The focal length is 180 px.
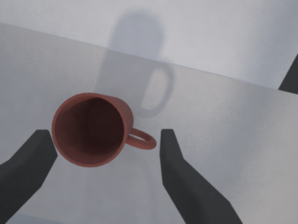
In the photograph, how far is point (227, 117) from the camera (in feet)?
0.95

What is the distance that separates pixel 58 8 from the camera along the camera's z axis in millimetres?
276

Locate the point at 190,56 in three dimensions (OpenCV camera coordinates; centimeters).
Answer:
(6.6, -8.7, 28.5)

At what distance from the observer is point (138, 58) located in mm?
281

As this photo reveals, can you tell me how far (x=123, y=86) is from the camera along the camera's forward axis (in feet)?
0.93

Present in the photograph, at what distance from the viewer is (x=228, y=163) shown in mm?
294

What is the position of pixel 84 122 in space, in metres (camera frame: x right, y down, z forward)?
(-0.095, 0.016, 0.269)

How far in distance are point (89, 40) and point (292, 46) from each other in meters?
0.32

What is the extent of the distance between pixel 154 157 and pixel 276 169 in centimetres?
20.1

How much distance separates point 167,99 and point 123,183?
151 mm

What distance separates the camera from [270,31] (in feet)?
0.94

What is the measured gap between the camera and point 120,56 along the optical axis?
280 mm

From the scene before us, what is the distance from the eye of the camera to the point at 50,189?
11.34 inches

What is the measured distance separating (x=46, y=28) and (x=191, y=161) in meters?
0.31
